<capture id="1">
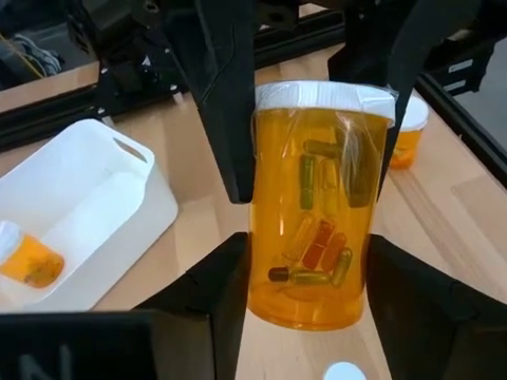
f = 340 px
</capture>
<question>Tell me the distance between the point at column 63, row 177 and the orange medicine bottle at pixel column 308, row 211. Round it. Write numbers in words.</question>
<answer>Thirty-eight centimetres.</answer>
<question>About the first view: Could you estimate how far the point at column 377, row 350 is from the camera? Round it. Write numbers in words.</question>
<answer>Twenty-six centimetres.</answer>
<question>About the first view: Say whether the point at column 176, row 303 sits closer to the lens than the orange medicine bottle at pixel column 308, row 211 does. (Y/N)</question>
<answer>Y.</answer>
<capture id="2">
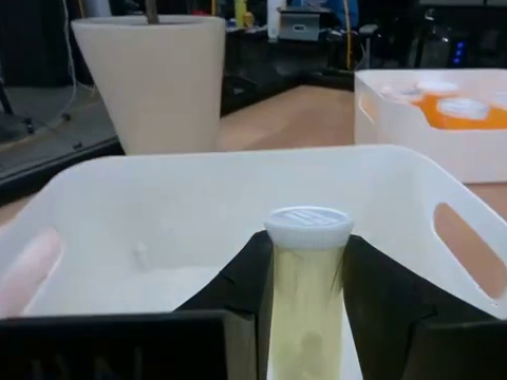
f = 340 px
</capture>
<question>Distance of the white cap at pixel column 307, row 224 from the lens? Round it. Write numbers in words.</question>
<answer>Ten centimetres.</answer>
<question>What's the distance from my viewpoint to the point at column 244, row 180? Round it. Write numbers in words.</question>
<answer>Nineteen centimetres.</answer>
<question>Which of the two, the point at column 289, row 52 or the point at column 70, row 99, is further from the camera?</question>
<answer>The point at column 70, row 99.</answer>
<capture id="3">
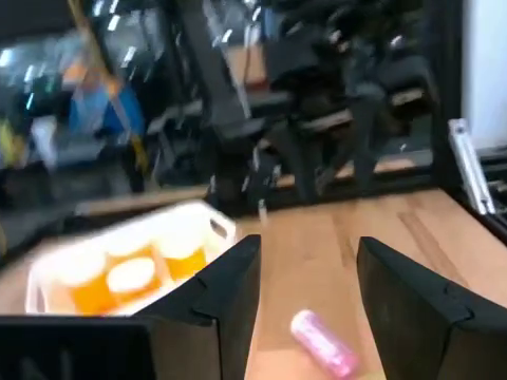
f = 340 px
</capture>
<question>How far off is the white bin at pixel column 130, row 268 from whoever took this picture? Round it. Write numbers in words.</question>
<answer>Thirty-five centimetres.</answer>
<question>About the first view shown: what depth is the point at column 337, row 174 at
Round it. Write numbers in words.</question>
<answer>Nine centimetres.</answer>
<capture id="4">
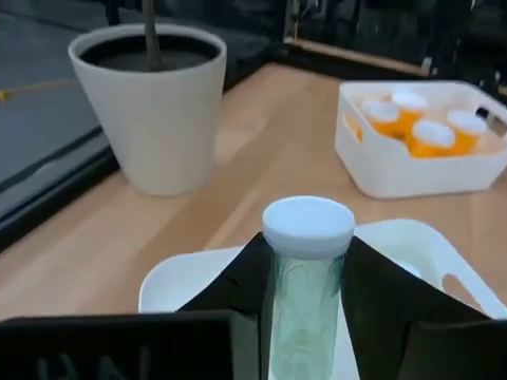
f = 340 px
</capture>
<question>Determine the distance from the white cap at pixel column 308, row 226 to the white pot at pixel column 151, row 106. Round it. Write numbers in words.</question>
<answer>Twenty-three centimetres.</answer>
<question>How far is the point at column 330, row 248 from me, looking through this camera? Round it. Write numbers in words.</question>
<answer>Nine centimetres.</answer>
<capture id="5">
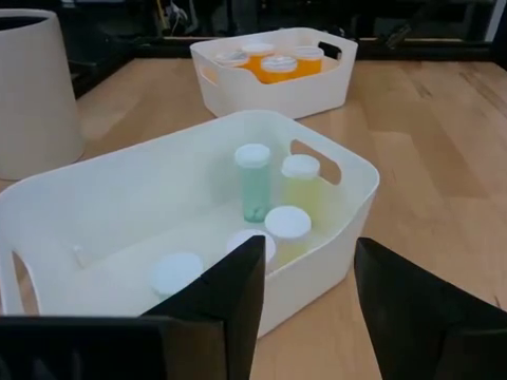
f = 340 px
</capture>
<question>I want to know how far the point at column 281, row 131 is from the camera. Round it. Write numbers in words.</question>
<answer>Twenty-eight centimetres.</answer>
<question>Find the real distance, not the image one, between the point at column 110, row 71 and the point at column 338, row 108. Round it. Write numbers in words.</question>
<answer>Forty-three centimetres.</answer>
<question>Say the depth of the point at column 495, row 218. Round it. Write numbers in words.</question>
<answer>Twenty-eight centimetres.</answer>
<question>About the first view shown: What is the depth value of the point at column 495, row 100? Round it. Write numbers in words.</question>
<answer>One hundred twenty-seven centimetres.</answer>
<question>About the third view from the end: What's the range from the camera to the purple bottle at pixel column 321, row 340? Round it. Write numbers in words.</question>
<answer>Twenty-eight centimetres.</answer>
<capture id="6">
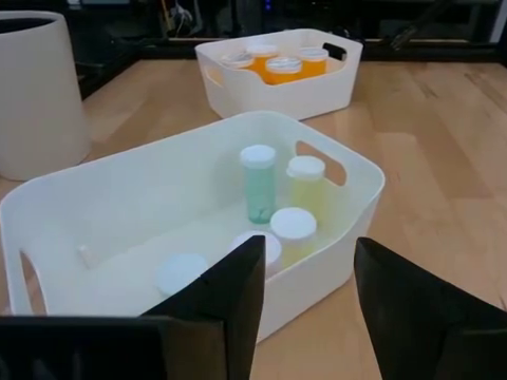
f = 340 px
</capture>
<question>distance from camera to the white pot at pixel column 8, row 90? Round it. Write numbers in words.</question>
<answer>Thirty-one centimetres.</answer>
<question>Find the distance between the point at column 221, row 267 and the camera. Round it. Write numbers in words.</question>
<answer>Eight centimetres.</answer>
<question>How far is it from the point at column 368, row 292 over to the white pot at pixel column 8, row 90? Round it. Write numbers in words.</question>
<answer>Thirty-five centimetres.</answer>
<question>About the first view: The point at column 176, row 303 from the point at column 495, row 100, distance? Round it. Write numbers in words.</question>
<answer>One hundred fifty-nine centimetres.</answer>
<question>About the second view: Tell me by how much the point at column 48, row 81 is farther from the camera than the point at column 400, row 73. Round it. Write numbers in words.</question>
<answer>Three hundred fifty-one centimetres.</answer>
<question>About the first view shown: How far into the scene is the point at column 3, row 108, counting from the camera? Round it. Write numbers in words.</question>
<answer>Sixty-two centimetres.</answer>
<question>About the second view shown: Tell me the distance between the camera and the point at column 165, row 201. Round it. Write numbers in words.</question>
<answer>Nineteen centimetres.</answer>
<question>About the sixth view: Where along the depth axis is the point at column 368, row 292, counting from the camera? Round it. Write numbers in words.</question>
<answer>Nine centimetres.</answer>
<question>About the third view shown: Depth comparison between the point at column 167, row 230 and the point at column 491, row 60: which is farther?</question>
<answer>The point at column 491, row 60.</answer>
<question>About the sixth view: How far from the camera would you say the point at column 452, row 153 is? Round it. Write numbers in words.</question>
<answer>Thirty-seven centimetres.</answer>
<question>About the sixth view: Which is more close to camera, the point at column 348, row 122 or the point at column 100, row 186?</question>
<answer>The point at column 100, row 186.</answer>
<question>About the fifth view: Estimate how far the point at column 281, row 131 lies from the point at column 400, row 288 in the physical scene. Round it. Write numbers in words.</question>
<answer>Twenty-two centimetres.</answer>
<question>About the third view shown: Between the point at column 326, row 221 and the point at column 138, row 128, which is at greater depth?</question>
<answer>The point at column 138, row 128.</answer>
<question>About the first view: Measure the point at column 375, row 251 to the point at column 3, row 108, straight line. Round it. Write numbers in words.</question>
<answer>Seventy-one centimetres.</answer>
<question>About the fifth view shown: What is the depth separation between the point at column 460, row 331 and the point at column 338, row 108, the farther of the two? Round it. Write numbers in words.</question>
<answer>Forty-three centimetres.</answer>
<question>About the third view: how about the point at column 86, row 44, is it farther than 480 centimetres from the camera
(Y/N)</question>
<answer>N.</answer>
